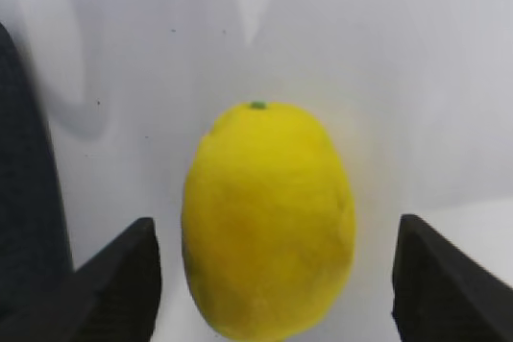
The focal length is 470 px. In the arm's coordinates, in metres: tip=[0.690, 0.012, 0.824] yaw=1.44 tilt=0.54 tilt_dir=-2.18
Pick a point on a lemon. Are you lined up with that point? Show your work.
Lemon: at (268, 212)
Spot straight below the gripper: (273, 248)
Error right in the image ~ 0.001 m
Error up in the image ~ 0.012 m
Image right, in the arm's axes = (cos(yaw), sin(yaw)) = (cos(1.44), sin(1.44)) = (0.130, 0.991)
Image up, in the arm's axes = (-sin(yaw), cos(yaw)) = (-0.991, 0.130)
Move = error right * image right + error up * image up = 0.001 * (0.130, 0.991) + 0.012 * (-0.991, 0.130) = (-0.012, 0.003) m
Target = tip + move = (0.690, 0.012) + (-0.012, 0.003) = (0.678, 0.015) m
Length of the move = sqrt((-0.012)**2 + 0.003**2) = 0.012 m
Lined up (within 0.02 m)? 0.012 < 0.02, so yes
